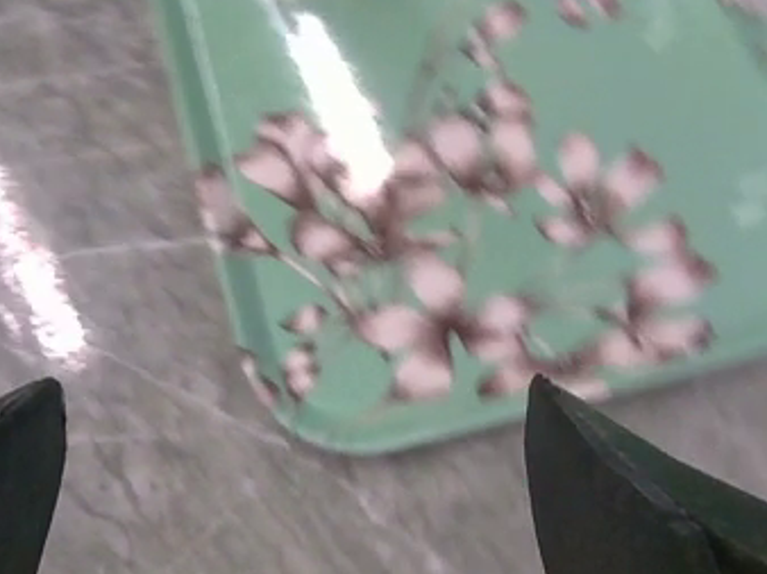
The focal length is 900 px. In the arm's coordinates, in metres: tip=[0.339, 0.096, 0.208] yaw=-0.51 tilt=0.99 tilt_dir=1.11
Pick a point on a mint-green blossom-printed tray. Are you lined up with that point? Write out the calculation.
Mint-green blossom-printed tray: at (498, 150)
Going straight down, the gripper lands at: (347, 398)
Offset right in the image: about 0.058 m
Offset up in the image: about 0.095 m
Image right, in the arm's axes = (cos(yaw), sin(yaw)) = (cos(-0.51), sin(-0.51)) = (0.873, -0.488)
Image up, in the arm's axes = (-sin(yaw), cos(yaw)) = (0.488, 0.873)
Move = offset right * image right + offset up * image up = 0.058 * (0.873, -0.488) + 0.095 * (0.488, 0.873) = (0.097, 0.055) m
Goal = tip + move = (0.339, 0.096) + (0.097, 0.055) = (0.436, 0.151) m
Length of the move = sqrt(0.097^2 + 0.055^2) = 0.112 m
Lined up (within 0.02 m)? 0.112 >= 0.02, so no
